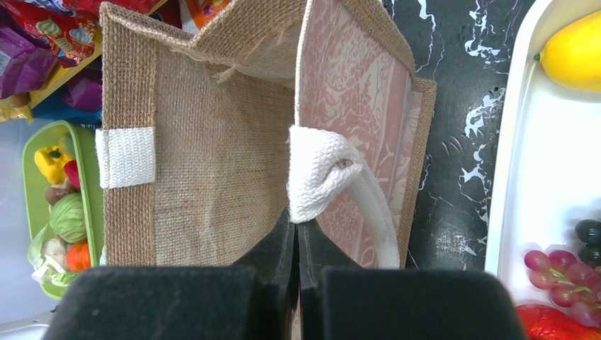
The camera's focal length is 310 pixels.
(1) Measured from the gripper's fingertips, which is farther: the lemon or the open burlap bag at (213, 156)?
Solution: the lemon
(2) Tell me: which way should the gripper move sideways to avoid the white tray at (539, 163), left or right?
Solution: left
(3) If the gripper moves 7 cm forward, will its fingertips overshoot the white tray at (539, 163)?
Solution: no
(4) Assuming the lemon stays put, should the white tray at (539, 163) be carried down or up in the picture to reach it?
Solution: up
